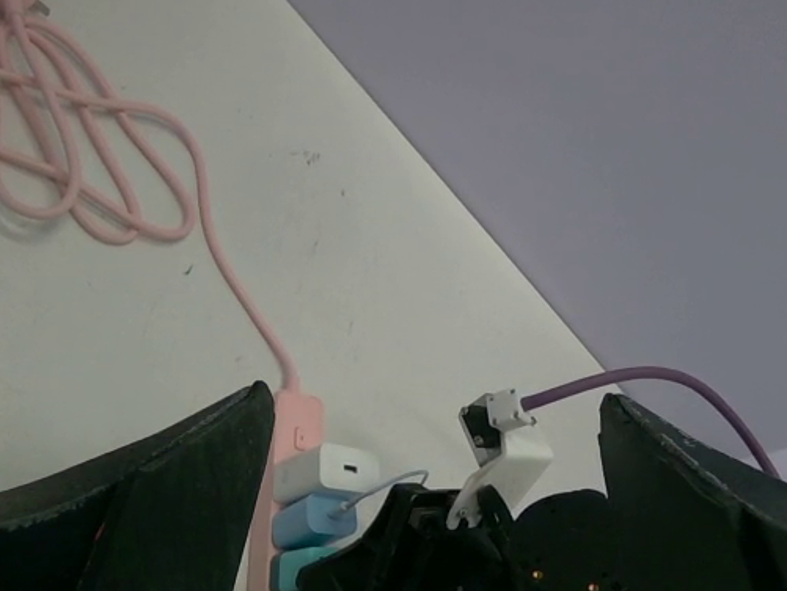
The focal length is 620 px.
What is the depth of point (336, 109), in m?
0.705
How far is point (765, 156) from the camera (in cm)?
71.5
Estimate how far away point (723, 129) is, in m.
0.703
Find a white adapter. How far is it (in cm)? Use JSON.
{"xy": [330, 469], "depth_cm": 42.4}
